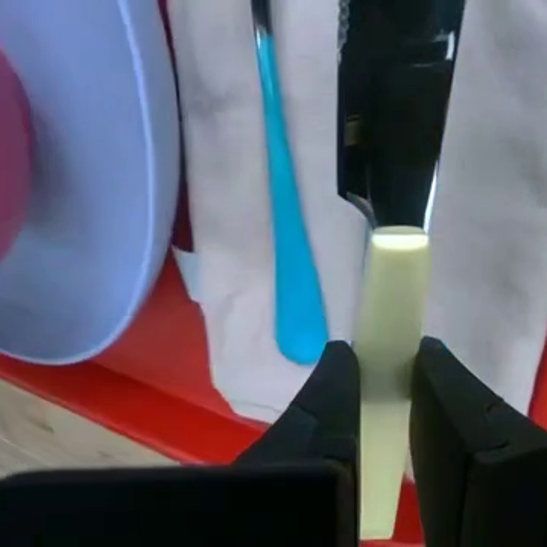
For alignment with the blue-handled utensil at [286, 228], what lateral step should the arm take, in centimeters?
My estimate is 2.4 centimeters left.
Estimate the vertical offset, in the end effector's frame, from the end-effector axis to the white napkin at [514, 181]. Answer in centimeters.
It's 3.5 centimeters up in the gripper's frame.
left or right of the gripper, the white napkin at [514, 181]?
The answer is right.
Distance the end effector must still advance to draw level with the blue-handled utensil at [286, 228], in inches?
It's 2.4 inches.
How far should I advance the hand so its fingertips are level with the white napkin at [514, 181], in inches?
0.9 inches or so.
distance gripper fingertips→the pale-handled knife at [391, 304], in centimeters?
Distance is 2.0 centimeters.
